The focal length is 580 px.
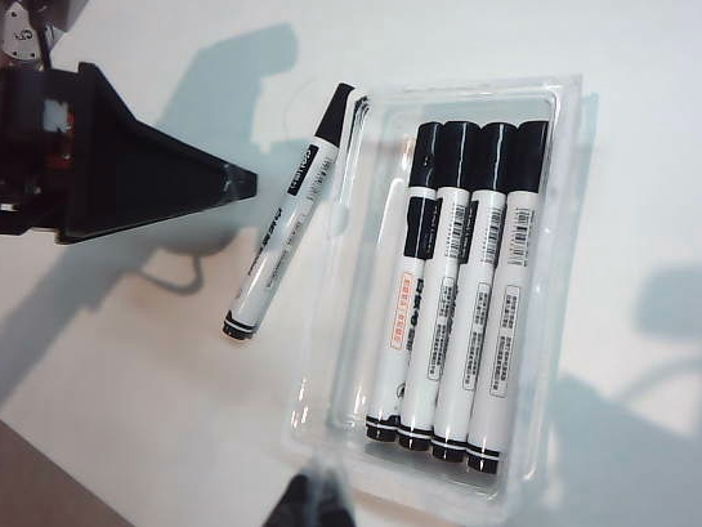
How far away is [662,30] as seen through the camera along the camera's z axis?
242 millimetres

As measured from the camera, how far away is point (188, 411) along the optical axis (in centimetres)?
32.7

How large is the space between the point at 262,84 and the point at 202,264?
113 mm

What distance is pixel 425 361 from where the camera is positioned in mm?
249

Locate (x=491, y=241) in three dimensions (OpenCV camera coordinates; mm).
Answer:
(59, -9, 244)

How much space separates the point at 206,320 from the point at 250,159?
0.096m

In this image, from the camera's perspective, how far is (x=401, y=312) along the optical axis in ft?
0.849

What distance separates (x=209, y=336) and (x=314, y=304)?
7.1 cm

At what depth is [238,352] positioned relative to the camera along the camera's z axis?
0.319 m

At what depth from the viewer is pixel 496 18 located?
0.281m

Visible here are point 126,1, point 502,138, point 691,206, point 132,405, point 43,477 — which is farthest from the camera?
point 126,1

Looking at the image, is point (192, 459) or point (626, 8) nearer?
point (626, 8)

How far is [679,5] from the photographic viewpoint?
24.0 centimetres

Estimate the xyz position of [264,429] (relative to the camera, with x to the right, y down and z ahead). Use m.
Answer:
(-0.044, 0.084, 0.300)

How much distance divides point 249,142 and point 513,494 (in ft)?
0.777

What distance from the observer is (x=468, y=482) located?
0.222 m

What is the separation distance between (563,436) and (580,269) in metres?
0.067

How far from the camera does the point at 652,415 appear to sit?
217 millimetres

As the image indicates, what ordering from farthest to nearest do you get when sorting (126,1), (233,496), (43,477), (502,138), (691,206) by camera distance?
(126,1) > (43,477) > (233,496) > (502,138) > (691,206)

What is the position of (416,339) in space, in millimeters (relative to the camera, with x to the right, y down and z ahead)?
(28, 33, 253)

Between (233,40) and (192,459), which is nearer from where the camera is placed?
(192,459)

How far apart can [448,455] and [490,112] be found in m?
0.146
